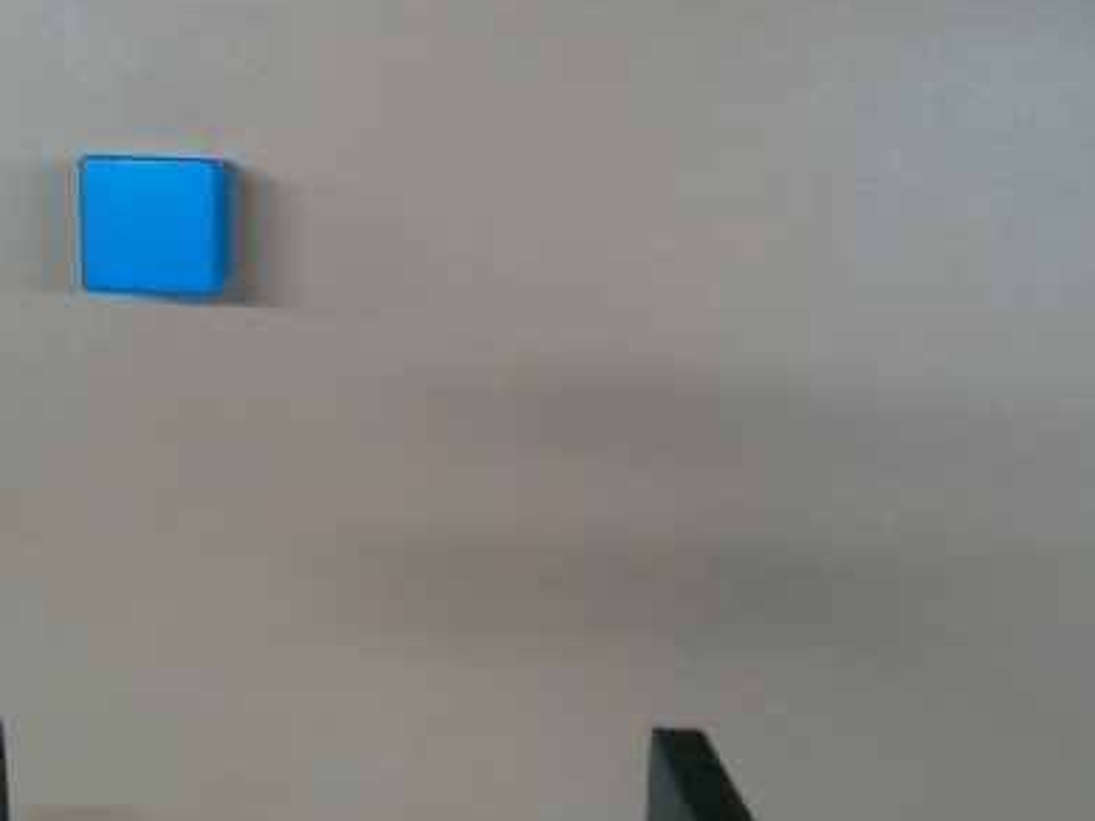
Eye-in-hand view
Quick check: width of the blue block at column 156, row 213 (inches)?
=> 2.1 in
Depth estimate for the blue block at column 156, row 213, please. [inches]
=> 15.3 in
